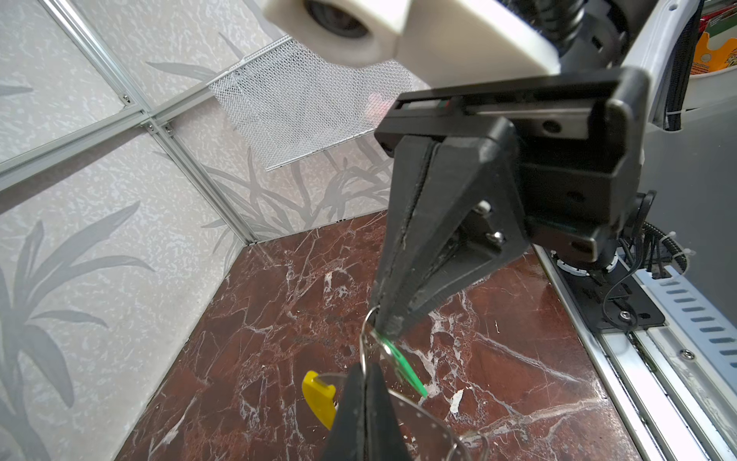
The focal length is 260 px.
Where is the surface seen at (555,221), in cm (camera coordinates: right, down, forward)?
(7.8, -0.3, 10.7)

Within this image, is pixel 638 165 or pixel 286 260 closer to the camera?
pixel 638 165

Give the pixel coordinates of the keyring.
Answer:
(418, 415)

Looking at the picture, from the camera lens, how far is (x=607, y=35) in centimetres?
10.9

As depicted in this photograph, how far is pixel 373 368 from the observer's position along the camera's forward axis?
88 millimetres

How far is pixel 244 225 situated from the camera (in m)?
0.81

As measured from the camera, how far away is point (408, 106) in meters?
0.13

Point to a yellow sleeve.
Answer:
[317, 398]

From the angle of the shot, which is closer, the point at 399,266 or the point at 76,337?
the point at 399,266

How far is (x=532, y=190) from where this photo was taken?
0.11 metres

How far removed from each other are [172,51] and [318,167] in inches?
14.54

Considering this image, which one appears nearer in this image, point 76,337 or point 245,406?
point 245,406

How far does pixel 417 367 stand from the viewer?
1.151ft

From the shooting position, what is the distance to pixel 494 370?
31.4cm

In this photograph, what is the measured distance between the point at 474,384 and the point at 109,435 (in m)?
0.62

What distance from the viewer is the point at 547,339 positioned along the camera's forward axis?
317mm

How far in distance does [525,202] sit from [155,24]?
2.421ft

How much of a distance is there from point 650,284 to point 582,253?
33.8 cm

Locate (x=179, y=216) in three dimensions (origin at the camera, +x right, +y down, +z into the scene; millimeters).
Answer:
(-477, -31, 654)
